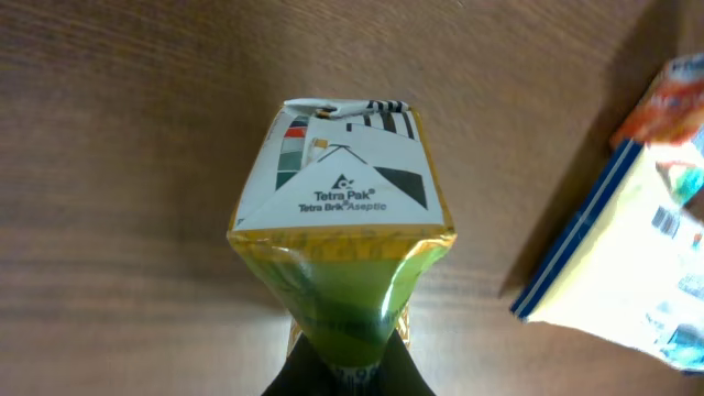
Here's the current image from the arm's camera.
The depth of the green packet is 57 mm.
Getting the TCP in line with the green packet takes 1 mm to the left and 42 mm up.
